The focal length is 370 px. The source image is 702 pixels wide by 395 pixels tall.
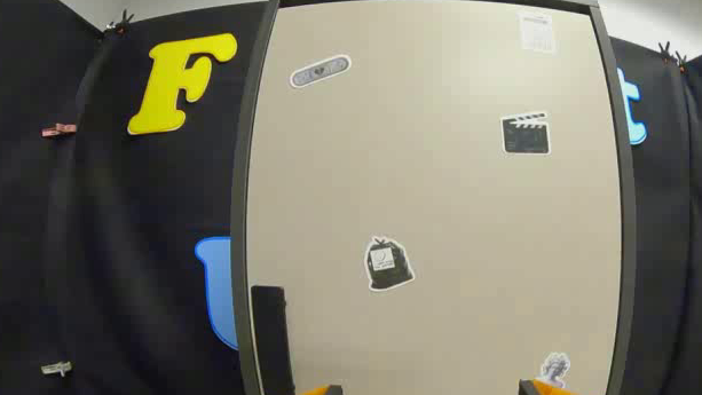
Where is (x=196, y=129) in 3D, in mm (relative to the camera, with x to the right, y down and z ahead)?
(-386, -193, 861)

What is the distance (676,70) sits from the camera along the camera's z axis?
0.596 metres

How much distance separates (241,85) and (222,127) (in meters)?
0.127

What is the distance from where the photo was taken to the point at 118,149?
859mm

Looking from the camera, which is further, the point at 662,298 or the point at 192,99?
the point at 192,99

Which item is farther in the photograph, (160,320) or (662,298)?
(160,320)

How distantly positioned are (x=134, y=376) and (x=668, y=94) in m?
1.571

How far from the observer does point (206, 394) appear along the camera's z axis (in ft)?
2.564

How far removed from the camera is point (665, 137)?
61.3 centimetres

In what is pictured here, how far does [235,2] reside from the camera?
94.6cm

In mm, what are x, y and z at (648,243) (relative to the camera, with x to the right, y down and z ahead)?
(639, 103, 623)

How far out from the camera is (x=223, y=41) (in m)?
0.882

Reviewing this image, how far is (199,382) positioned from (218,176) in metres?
0.580

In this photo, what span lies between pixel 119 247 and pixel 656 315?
1.327 meters

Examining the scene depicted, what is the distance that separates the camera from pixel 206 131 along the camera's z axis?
86.1 cm

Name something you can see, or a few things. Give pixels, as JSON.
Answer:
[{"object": "shoe cabinet", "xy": [434, 180]}, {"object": "black handle", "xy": [273, 340]}]

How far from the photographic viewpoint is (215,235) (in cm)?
83.6

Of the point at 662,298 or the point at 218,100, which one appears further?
the point at 218,100
